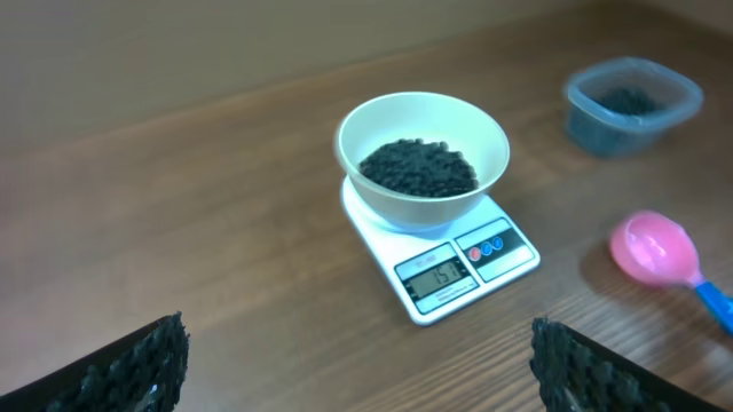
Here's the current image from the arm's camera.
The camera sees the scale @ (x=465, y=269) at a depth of thirty-seven centimetres.
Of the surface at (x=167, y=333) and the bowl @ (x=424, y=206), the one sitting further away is the bowl @ (x=424, y=206).
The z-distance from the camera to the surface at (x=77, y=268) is thirty-eight centimetres.
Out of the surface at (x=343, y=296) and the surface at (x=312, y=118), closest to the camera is the surface at (x=343, y=296).
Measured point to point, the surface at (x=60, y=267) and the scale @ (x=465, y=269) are forty-two centimetres apart.
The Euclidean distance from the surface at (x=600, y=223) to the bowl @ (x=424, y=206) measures twenty-five centimetres.
